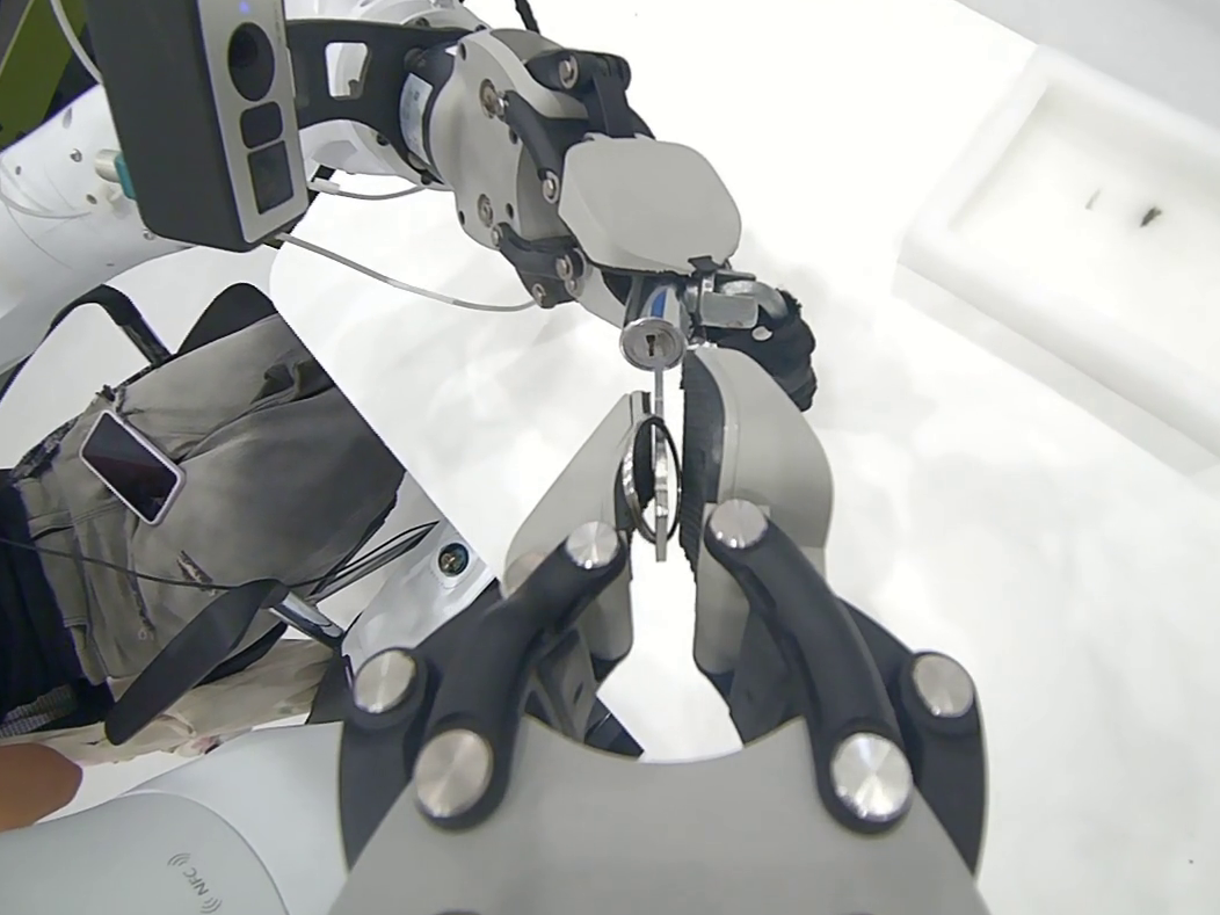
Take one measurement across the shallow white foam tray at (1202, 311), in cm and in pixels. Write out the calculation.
True size ≈ 17.1 cm
Opposite edges: (1078, 369), (1219, 133)
Size in the image = √((1219 - 1078)² + (369 - 133)²) = 275 px
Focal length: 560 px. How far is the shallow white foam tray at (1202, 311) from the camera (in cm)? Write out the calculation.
Depth = focal length × true size / size in the image = 560 × 17.1 / 275 = 34.8 cm
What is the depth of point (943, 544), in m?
0.388
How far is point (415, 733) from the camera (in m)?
0.067
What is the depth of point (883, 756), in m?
0.060
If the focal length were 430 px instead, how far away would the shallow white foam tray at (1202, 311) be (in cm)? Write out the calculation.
Depth = focal length × true size / size in the image = 430 × 17.1 / 275 = 26.7 cm
